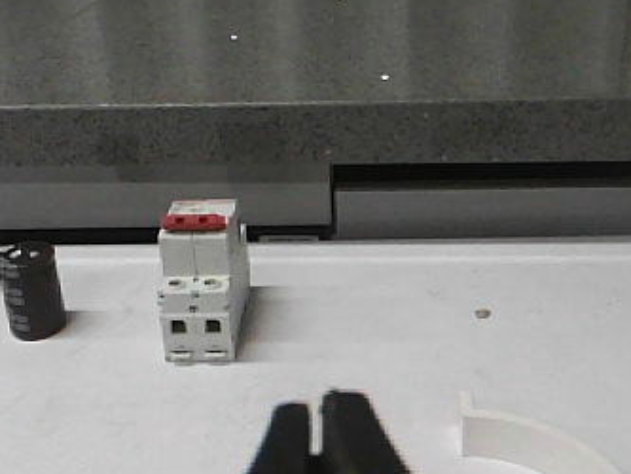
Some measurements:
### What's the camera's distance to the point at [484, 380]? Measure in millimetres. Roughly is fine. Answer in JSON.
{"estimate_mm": 453}

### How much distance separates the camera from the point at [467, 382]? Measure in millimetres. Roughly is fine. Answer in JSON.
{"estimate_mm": 452}

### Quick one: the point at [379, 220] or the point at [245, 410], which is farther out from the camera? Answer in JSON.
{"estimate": "point at [379, 220]"}

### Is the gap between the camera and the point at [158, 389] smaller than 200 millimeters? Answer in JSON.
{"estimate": false}

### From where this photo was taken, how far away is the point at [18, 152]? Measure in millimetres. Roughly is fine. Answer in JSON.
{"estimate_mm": 560}

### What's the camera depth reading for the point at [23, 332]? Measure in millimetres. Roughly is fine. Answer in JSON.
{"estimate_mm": 494}

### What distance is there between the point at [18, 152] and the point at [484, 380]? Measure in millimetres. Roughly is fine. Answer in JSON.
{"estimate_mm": 305}

